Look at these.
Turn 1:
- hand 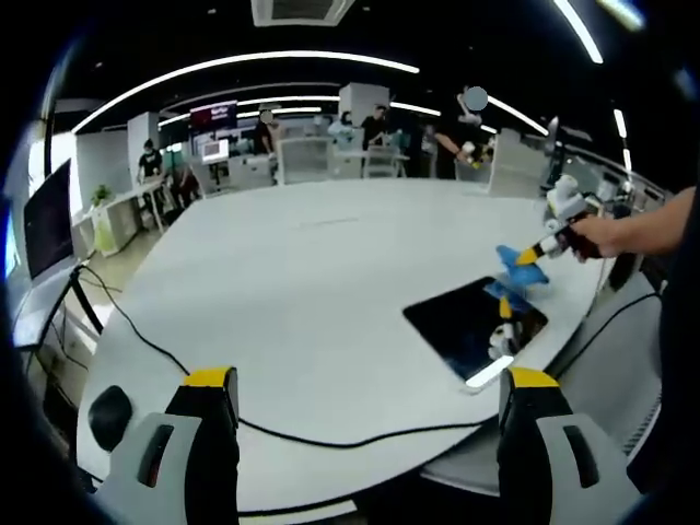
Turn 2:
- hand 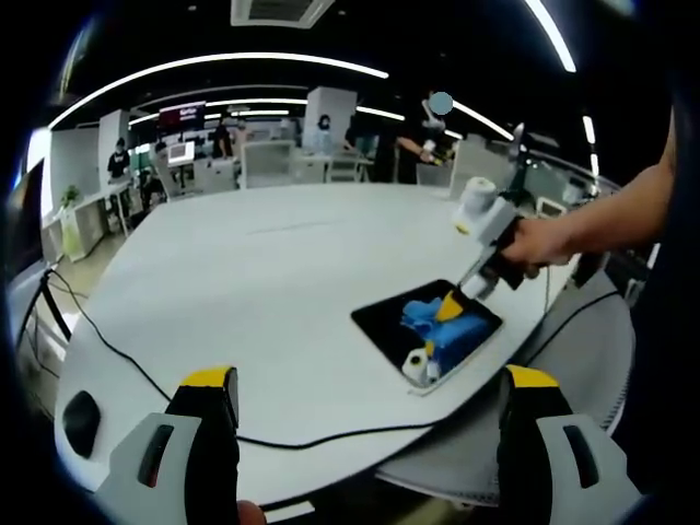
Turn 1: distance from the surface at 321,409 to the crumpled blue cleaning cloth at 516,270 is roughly 39.5 centimeters
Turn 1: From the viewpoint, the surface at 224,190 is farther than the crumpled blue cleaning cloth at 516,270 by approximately 190.0 centimeters.
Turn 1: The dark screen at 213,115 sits 189.9 centimeters from the camera.
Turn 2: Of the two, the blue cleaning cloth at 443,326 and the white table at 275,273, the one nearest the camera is the blue cleaning cloth.
